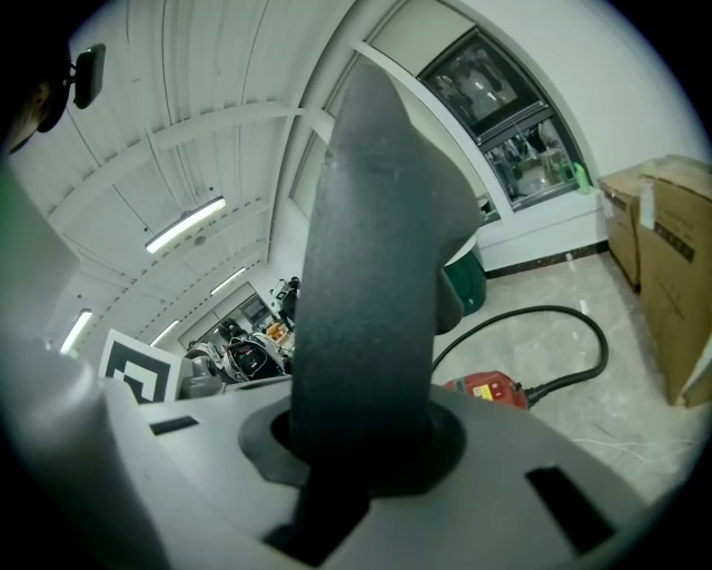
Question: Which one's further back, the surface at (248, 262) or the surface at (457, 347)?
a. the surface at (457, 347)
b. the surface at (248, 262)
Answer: b. the surface at (248, 262)

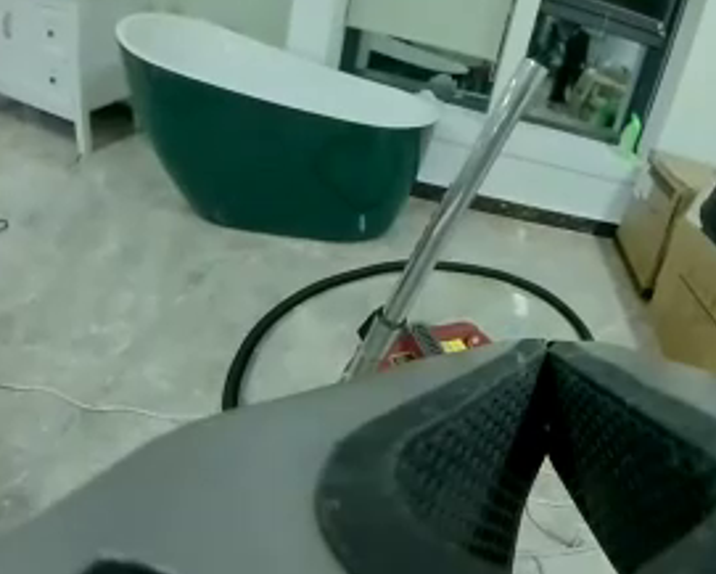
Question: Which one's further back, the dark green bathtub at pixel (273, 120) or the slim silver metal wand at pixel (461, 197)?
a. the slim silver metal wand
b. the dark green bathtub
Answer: b. the dark green bathtub

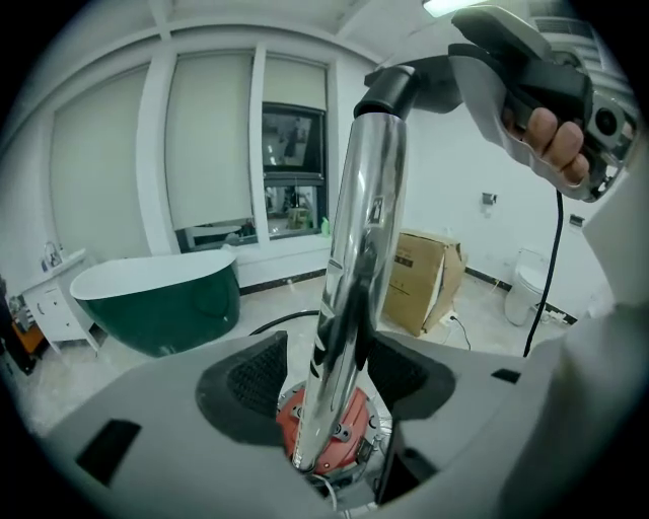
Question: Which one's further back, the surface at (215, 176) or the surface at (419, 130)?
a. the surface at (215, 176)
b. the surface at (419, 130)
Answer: b. the surface at (419, 130)

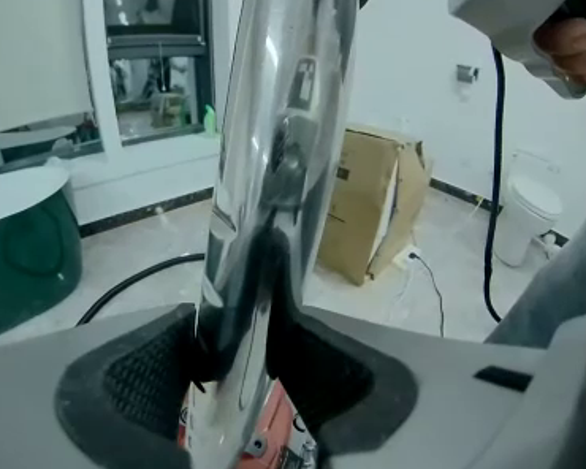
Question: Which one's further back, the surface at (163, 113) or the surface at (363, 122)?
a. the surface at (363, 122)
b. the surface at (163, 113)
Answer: a. the surface at (363, 122)

